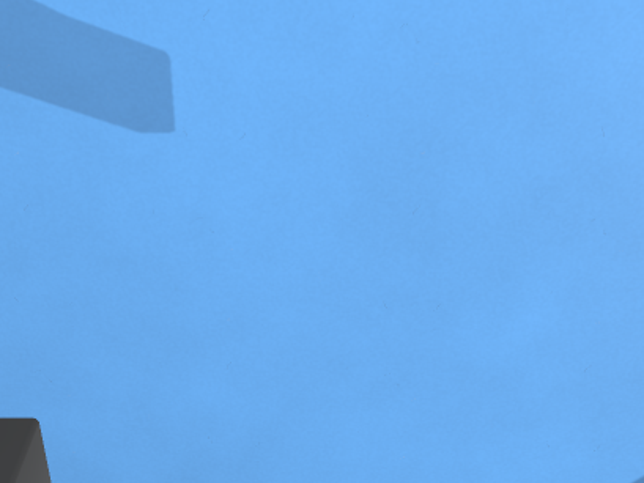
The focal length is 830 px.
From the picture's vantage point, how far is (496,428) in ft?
0.599

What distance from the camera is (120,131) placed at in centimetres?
14.8

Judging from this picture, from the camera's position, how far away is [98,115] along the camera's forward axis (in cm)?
14.6

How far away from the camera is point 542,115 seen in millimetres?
146

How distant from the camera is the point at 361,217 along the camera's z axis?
15.7cm

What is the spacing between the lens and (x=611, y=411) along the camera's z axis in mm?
180

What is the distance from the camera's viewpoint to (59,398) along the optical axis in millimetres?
179

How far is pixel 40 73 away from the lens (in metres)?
0.142

